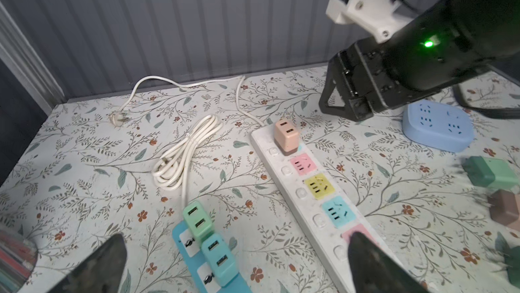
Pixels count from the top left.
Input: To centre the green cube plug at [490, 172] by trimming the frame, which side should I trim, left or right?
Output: left
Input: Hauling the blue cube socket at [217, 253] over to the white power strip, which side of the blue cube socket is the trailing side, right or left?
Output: left
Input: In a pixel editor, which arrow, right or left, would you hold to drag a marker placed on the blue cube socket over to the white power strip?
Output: right
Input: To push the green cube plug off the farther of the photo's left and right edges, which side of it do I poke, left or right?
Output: right
